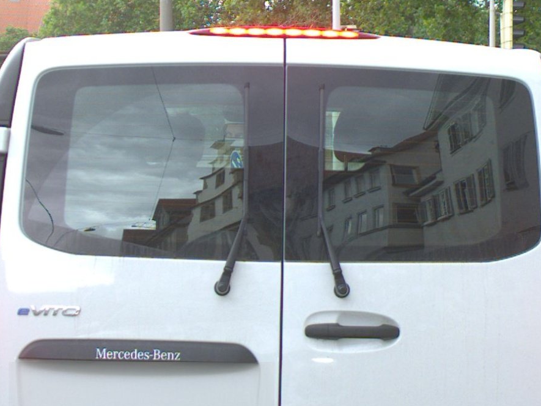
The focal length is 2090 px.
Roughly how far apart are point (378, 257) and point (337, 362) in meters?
0.31

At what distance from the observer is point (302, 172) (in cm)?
550

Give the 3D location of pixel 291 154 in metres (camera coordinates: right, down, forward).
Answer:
(0.06, -0.12, 5.40)

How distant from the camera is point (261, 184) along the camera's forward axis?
544cm

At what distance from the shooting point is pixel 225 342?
5.47 meters

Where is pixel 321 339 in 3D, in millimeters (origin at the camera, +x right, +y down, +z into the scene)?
(133, 351, 5419)

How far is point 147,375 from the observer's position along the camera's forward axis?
541 centimetres

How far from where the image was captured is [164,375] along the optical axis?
17.8ft

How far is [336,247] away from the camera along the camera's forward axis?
5373 millimetres

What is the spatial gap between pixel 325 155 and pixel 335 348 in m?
0.50

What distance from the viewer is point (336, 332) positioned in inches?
214

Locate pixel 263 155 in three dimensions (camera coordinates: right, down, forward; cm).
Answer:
(-2, -12, 548)

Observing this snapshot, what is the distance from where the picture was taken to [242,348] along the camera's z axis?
5443 millimetres

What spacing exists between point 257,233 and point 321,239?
0.17 meters

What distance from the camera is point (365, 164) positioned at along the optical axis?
5425mm

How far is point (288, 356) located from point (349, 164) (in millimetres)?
522
